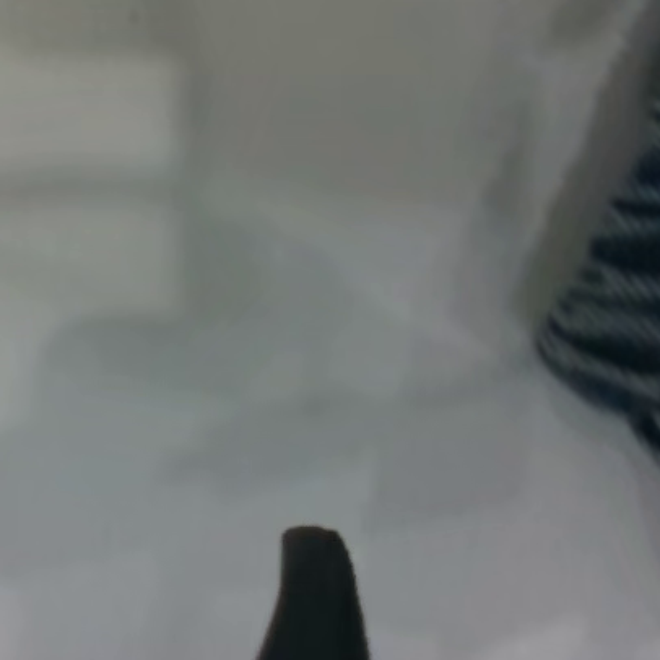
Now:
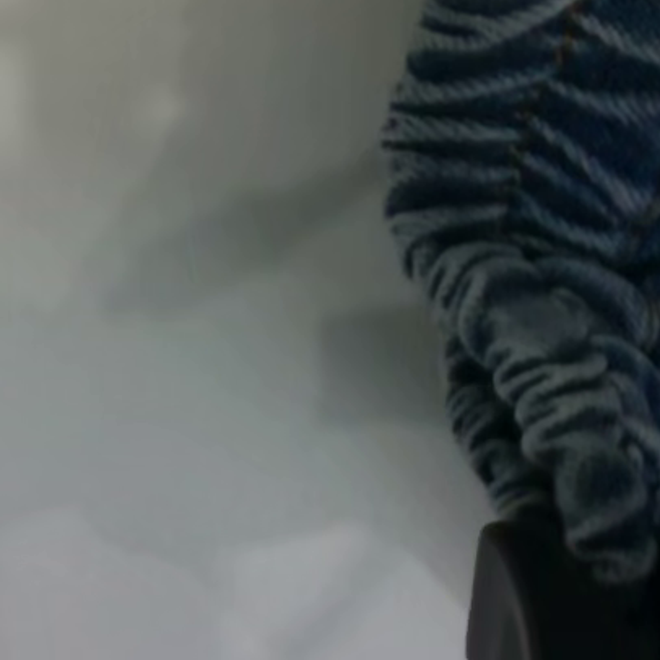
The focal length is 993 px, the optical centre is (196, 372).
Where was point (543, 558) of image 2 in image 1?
on the gripper
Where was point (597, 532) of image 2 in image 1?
moved
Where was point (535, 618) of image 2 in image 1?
on the gripper
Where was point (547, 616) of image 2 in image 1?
on the gripper
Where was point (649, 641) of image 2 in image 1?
on the gripper
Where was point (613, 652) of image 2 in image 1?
on the gripper
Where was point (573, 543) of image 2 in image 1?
on the gripper
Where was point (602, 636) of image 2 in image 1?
on the gripper
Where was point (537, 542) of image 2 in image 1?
on the gripper
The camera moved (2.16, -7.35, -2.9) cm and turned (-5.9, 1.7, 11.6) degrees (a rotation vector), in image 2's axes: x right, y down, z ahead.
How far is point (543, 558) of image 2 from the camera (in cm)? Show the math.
Match in image 1: it moves with the camera, so can't triangulate
Depth ≈ 11.6 cm
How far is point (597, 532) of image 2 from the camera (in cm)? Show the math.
Match in image 1: it moved, so can't triangulate
Depth ≈ 12.4 cm
